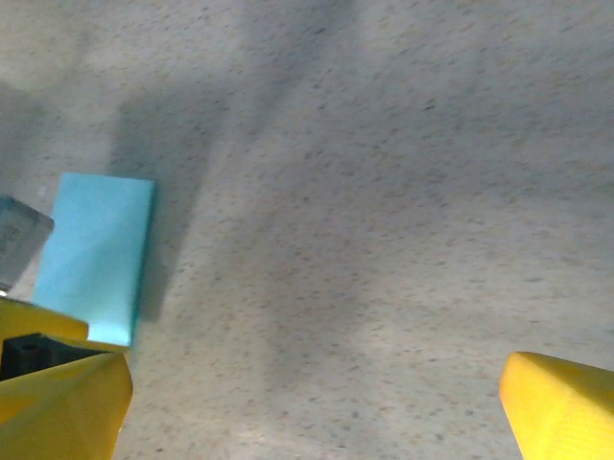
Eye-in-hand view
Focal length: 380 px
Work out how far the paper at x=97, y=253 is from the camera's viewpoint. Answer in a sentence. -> It's about 0.302 meters away.
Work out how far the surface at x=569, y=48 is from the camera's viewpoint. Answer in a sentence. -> It's about 0.227 meters away.
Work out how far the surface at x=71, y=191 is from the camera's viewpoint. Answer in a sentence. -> It's about 0.317 meters away.
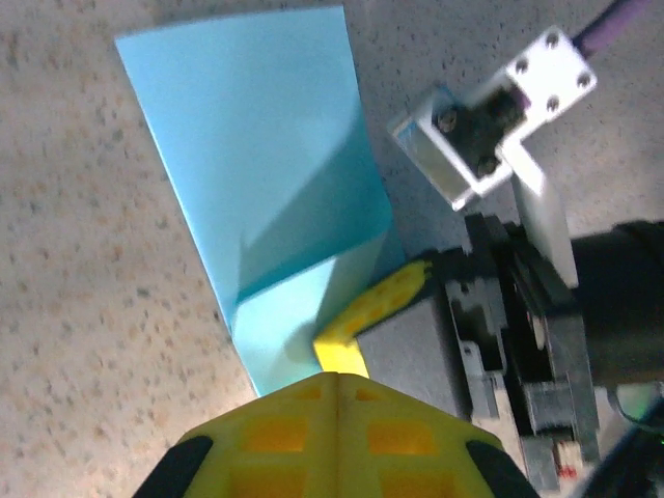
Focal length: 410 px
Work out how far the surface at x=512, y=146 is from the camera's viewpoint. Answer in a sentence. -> It's about 0.123 meters away.
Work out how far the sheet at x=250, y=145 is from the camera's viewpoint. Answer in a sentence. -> It's about 0.169 meters away.
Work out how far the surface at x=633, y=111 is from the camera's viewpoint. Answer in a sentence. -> It's about 0.342 meters away.
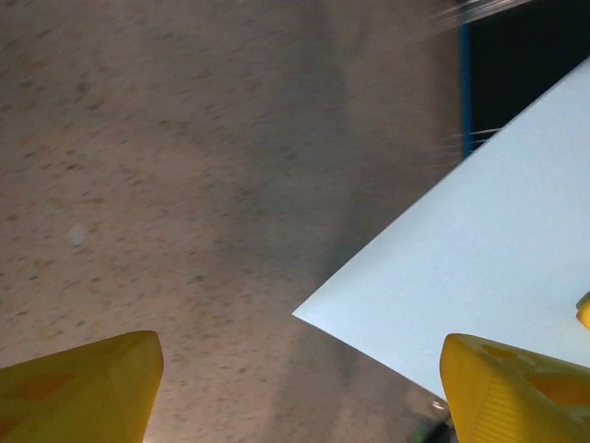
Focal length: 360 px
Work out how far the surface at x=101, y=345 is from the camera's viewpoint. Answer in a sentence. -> It's about 0.081 meters away.
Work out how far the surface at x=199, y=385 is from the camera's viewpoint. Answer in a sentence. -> It's about 0.216 meters away.
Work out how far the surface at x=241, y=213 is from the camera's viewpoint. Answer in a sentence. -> It's about 0.246 meters away.
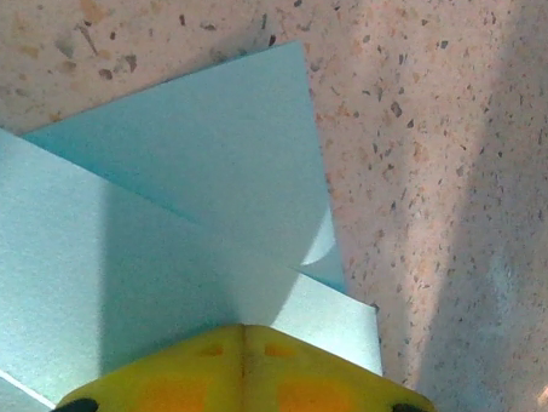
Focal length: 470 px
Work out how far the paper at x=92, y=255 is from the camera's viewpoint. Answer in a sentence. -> It's about 0.072 meters away.
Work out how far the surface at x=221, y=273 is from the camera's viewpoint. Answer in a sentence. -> It's about 0.089 meters away.
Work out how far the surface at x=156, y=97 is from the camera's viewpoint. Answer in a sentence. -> It's about 0.076 meters away.
